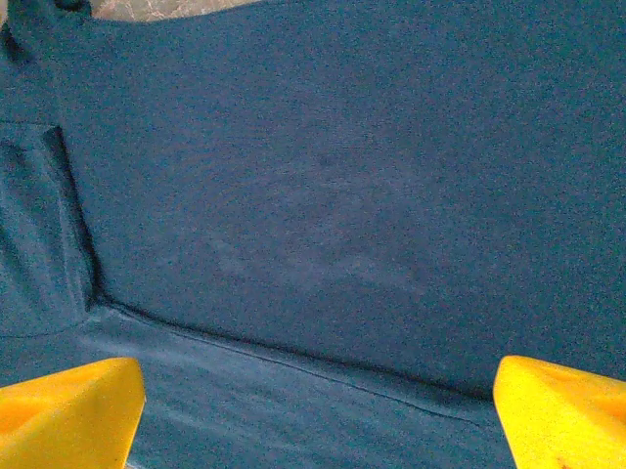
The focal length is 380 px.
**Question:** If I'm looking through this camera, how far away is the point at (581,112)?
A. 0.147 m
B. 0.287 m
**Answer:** A

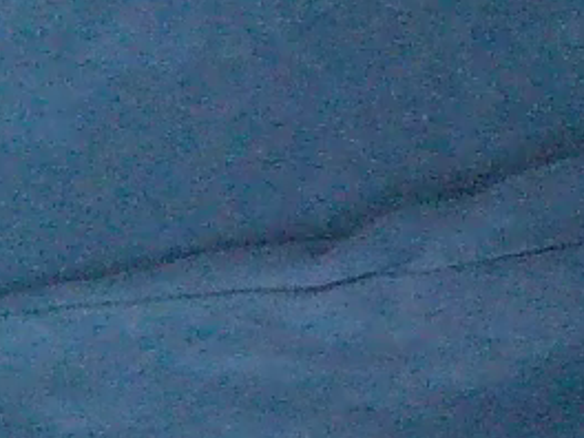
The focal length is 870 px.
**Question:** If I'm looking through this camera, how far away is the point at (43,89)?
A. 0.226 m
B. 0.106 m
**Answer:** A

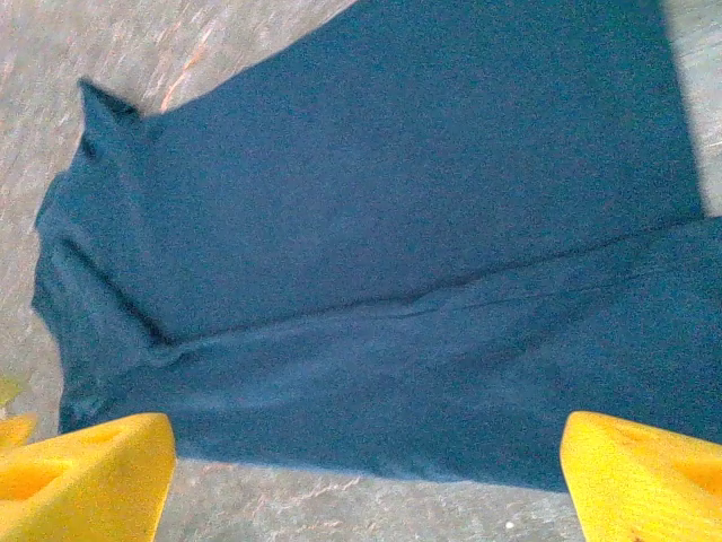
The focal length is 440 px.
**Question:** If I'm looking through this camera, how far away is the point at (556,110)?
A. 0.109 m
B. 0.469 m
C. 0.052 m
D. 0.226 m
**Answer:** D

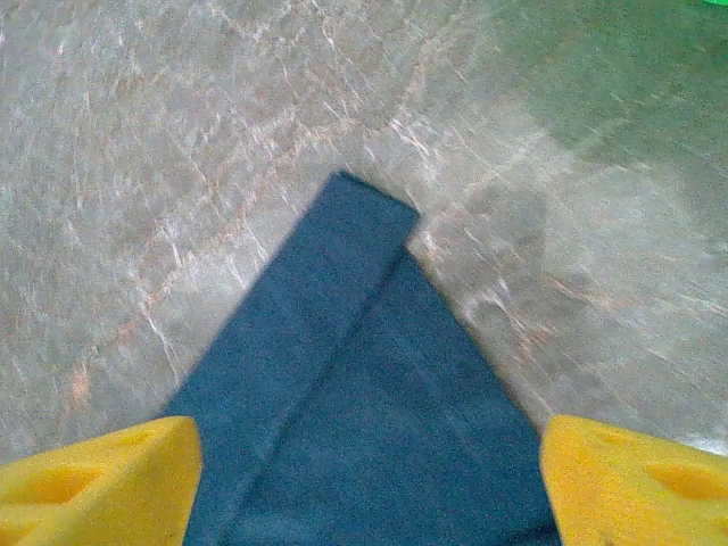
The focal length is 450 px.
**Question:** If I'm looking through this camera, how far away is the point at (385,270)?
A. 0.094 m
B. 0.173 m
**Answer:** B

